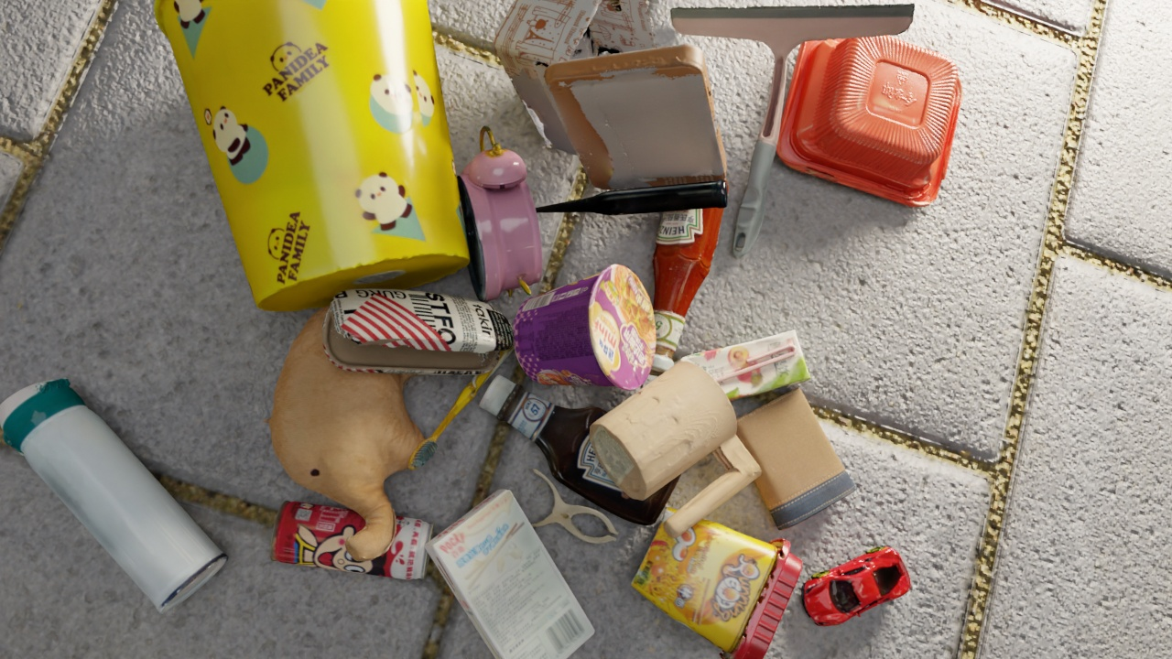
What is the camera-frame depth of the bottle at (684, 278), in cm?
81.5
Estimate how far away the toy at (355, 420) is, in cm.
73.6
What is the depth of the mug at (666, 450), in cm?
73.5
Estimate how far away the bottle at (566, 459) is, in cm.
78.5
